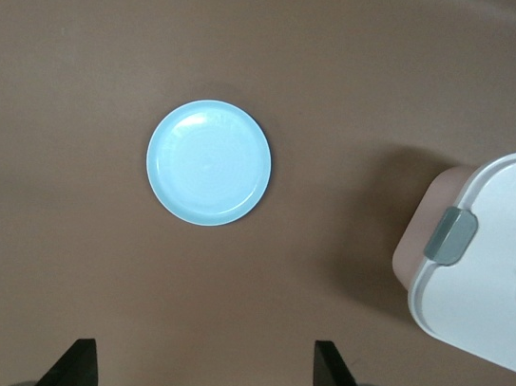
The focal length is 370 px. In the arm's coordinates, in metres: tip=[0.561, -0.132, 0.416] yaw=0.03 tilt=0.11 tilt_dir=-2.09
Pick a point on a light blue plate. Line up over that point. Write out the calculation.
Light blue plate: pixel (209, 160)
Where the gripper would land: (237, 213)
Gap right in the picture: about -0.041 m
Gap up in the picture: about 0.081 m
Picture right, in the arm's axes = (cos(yaw), sin(yaw)) = (cos(0.03), sin(0.03)) = (1.000, 0.030)
Picture up, in the arm's axes = (-sin(yaw), cos(yaw)) = (-0.030, 1.000)
Move = gap right * picture right + gap up * picture up = -0.041 * (1.000, 0.030) + 0.081 * (-0.030, 1.000) = (-0.043, 0.080) m
New position = tip + move = (0.561, -0.132) + (-0.043, 0.080) = (0.518, -0.052) m
Length of the move = sqrt((-0.043)^2 + 0.080^2) = 0.091 m
Lined up already (within 0.02 m)? 0.091 >= 0.02, so no
